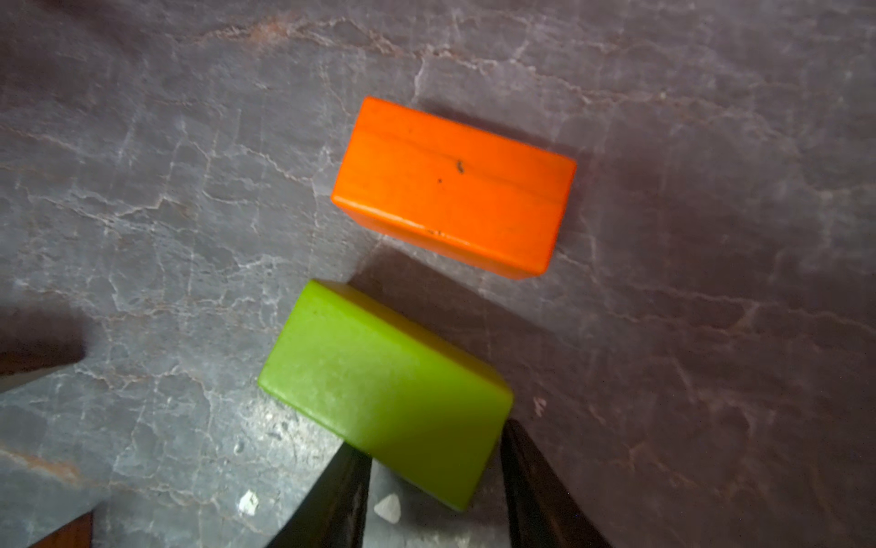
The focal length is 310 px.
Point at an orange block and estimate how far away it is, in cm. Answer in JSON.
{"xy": [455, 185], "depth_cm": 8.0}
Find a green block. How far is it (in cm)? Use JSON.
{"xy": [384, 394], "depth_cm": 7.7}
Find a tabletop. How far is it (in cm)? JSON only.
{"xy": [142, 189], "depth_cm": 11.7}
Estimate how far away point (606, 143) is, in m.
0.109
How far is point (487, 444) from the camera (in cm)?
7.5
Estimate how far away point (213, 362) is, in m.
0.110
